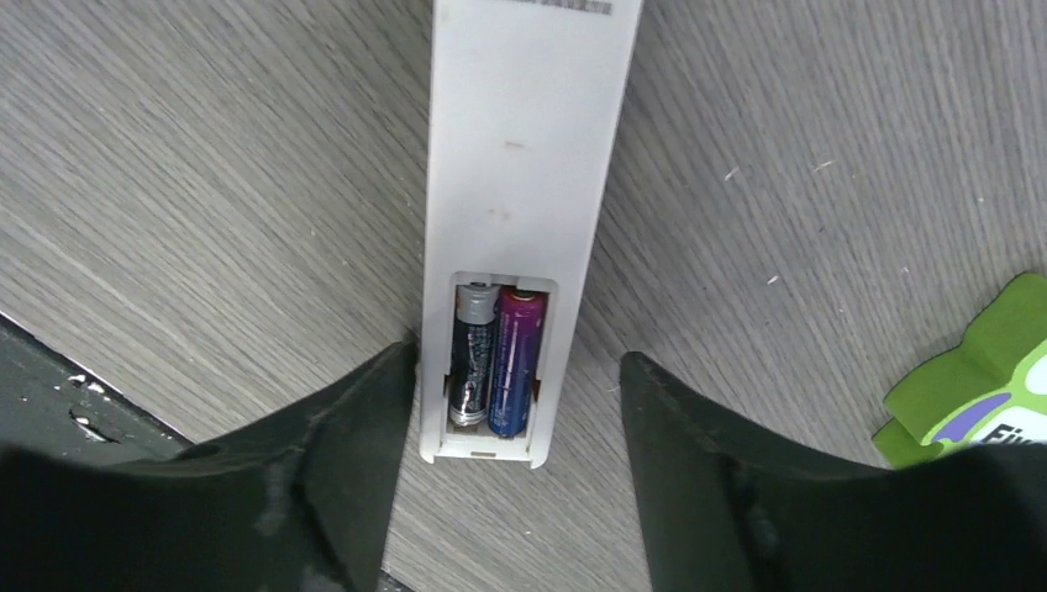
Say the depth of the dark cylindrical battery near x=478, y=296. Measure in inches. Answer: The depth is 4.6 in.
What depth does the camera see the purple cylindrical battery near x=521, y=305 at? Measure in inches. Answer: Around 4.7 in.
camera to the green owl block distance pls
Measure in inches. Answer: The green owl block sits about 5.8 in away.
